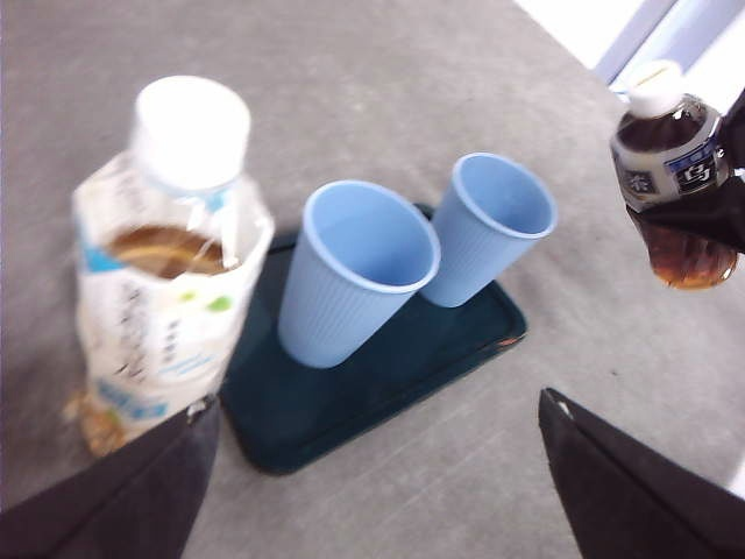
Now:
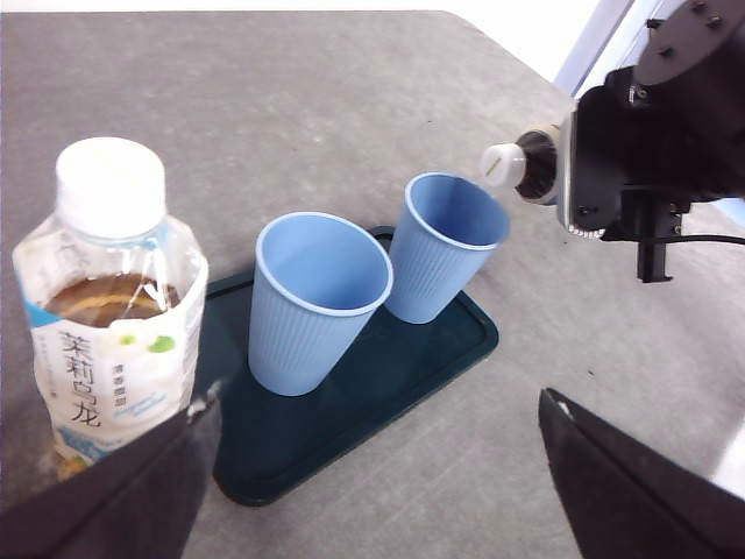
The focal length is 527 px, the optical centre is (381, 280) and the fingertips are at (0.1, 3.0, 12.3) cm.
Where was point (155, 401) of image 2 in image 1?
[201, 361]
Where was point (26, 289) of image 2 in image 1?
[87, 232]
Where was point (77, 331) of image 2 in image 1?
[138, 282]
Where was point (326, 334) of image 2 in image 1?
[366, 310]
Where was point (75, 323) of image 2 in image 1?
[138, 273]
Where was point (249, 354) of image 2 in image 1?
[279, 321]
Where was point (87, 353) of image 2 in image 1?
[145, 306]
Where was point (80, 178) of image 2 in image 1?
[162, 121]
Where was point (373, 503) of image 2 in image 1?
[392, 483]
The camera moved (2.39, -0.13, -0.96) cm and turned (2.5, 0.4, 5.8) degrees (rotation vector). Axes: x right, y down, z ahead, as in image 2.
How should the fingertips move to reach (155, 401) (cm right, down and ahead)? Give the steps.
Same point in image 1: (201, 361)
Lens distortion: small
With the camera's turn undone = (201, 361) rotated by (-2.5, -0.4, -5.8) degrees = (206, 403)
Shift in x = 206 − 155 = 51 px
Pixels from centre = 206 − 381 = -175 px
Depth = (focal length × move right − pixels from centre × move ahead) ÷ shift = (527 × 2.39 − (-175) × (-0.96)) ÷ 51 = (1259.53 − 168) ÷ 51 = 1091.53 ÷ 51 = 21.4 cm
Right of the camera = (x − centre x) × depth ÷ focal length = (155 − 381) × 21.4 ÷ 527 = -9.2 cm
Down from the camera = (y − centre y) × depth ÷ focal length = (401 − 280) × 21.4 ÷ 527 = 4.9 cm
From the fingertips = (right, down, depth) − fingertips = (-9.2, 4.9, 21.4) − (0.1, 3.0, 12.3) = (-9.3, 1.9, 9.1) cm
Between the fingers? no
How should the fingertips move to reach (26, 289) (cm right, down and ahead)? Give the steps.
Same point in image 1: (87, 232)
Lens distortion: small
With the camera's turn undone = (87, 232) rotated by (-2.5, -0.4, -5.8) degrees = (80, 285)
Shift in x = 80 − 26 = 54 px
Pixels from centre = 80 − 381 = -301 px
Depth = (focal length × move right − pixels from centre × move ahead) ÷ shift = (527 × 2.39 − (-301) × (-0.96)) ÷ 54 = (1259.53 − 288.96) ÷ 54 = 970.57 ÷ 54 = 18.0 cm
Right of the camera = (x − centre x) × depth ÷ focal length = (26 − 381) × 18.0 ÷ 527 = -12.1 cm
Down from the camera = (y − centre y) × depth ÷ focal length = (289 − 280) × 18.0 ÷ 527 = 0.3 cm
From the fingertips = (right, down, depth) − fingertips = (-12.1, 0.3, 18.0) − (0.1, 3.0, 12.3) = (-12.2, -2.7, 5.7) cm
Between the fingers? no
